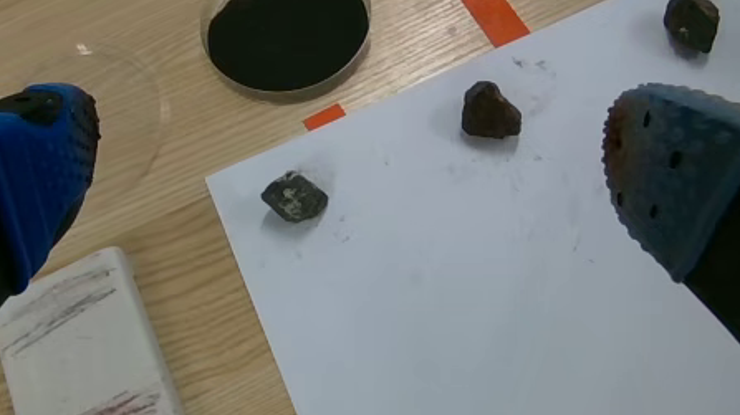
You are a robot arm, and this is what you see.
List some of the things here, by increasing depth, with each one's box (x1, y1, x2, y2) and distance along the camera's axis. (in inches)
dark rock: [262, 172, 328, 223], 11.0 in
dark rock: [462, 81, 521, 139], 11.3 in
small red square: [303, 104, 346, 131], 12.4 in
petri dish: [25, 43, 167, 195], 13.1 in

